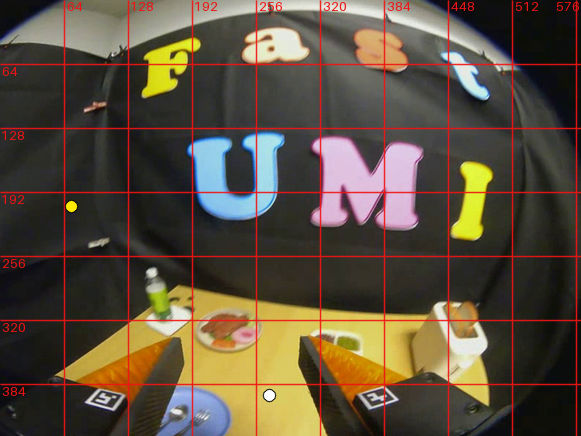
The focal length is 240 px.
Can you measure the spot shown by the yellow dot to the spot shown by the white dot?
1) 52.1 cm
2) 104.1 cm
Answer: 2
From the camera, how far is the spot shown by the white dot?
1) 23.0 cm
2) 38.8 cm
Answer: 2
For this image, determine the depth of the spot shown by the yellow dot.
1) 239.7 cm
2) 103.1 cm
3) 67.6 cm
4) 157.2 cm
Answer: 3
